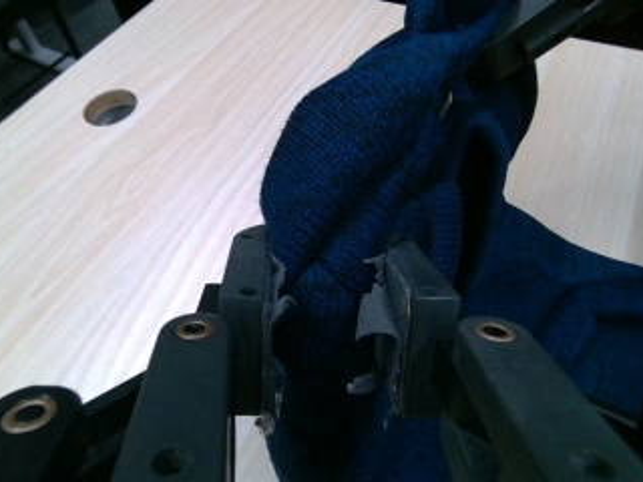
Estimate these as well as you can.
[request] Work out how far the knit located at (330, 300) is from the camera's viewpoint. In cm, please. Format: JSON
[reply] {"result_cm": 8.9}
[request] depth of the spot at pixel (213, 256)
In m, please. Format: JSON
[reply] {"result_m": 0.295}
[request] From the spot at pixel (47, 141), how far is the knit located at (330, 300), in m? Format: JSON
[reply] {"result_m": 0.380}
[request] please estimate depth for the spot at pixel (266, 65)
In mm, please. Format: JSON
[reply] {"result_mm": 411}
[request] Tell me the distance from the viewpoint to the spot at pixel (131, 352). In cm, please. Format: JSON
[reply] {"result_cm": 25.7}
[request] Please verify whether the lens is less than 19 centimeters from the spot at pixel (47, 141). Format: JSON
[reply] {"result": false}
